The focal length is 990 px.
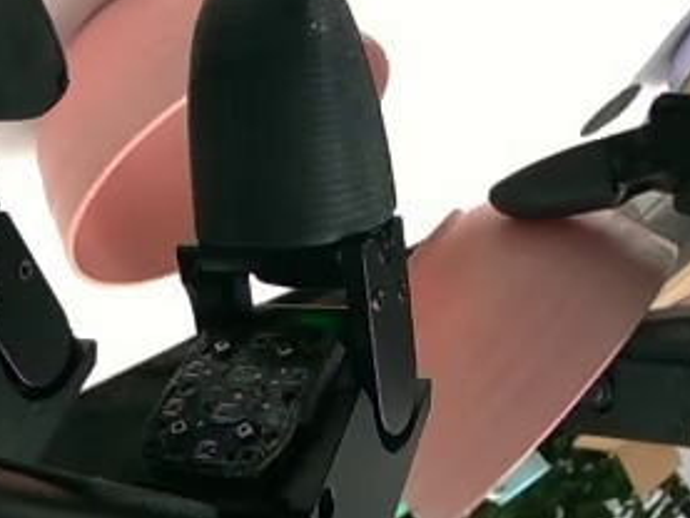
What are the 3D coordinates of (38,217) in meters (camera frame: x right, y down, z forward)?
(-0.120, -0.016, 0.381)

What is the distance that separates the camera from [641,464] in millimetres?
2251

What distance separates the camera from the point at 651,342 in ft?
0.96

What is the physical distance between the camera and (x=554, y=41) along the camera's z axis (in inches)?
22.59

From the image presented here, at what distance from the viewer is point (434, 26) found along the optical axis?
0.47 metres

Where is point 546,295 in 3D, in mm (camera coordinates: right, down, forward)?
(59, 11, 293)

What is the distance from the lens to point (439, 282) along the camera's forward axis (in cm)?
30.9

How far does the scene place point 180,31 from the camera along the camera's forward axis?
0.27 m

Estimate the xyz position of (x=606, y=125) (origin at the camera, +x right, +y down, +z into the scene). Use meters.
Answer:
(0.204, -0.103, 0.781)

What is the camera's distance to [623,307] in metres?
0.29

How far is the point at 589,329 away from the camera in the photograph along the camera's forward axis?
286 mm

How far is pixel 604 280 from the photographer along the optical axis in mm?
291
